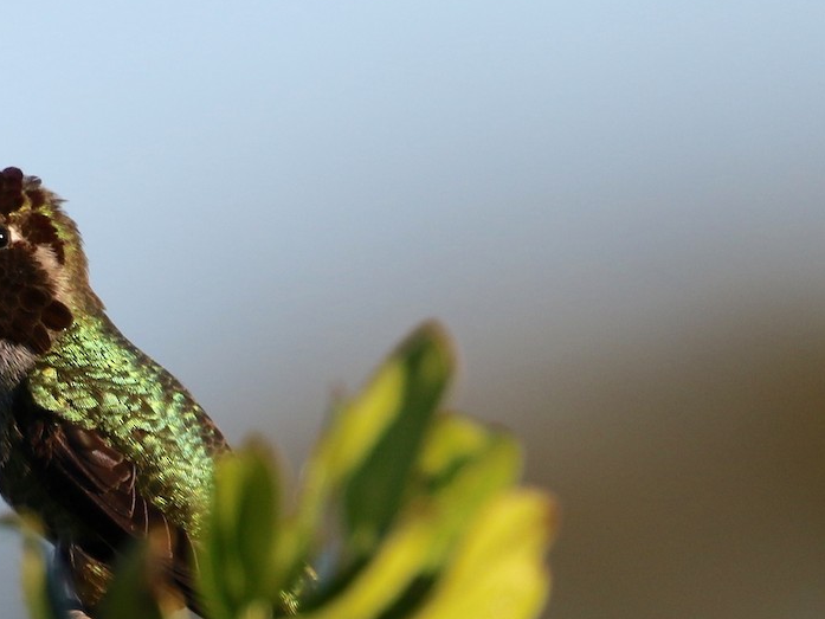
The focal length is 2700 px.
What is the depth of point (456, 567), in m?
0.307
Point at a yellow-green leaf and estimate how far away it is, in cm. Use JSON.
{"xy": [464, 614], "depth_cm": 30.9}
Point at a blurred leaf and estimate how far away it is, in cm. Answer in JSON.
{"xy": [416, 533], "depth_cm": 30.0}
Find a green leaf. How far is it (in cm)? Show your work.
Pixel: (379, 442)
Endpoints: (345, 563), (436, 324)
Size in the image = sqrt((436 - 345)**2 + (563 - 324)**2) = 256 px
Physical size ~ 2.9 cm
Distance from the camera = focal length * physical size / size in the image = 2700 * 2.9 / 256 = 30.6 cm
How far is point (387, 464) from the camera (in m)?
0.303
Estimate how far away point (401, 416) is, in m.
0.304
